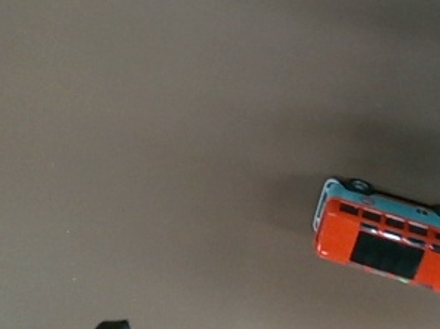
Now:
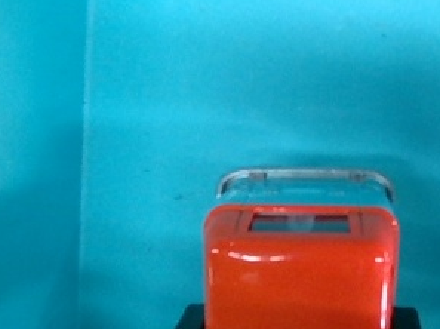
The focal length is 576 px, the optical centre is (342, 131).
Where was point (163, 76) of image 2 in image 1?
out of view
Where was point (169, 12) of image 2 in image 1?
out of view
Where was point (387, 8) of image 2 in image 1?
out of view
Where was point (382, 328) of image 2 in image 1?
moved
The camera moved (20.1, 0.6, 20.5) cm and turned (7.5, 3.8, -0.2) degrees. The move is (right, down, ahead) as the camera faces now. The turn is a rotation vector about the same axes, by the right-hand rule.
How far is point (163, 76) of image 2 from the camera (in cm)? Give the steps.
Same point in image 1: out of view, so can't triangulate
Estimated depth ~ 21.1 cm
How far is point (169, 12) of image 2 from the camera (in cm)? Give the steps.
Same point in image 1: out of view, so can't triangulate
Estimated depth ~ 20.5 cm
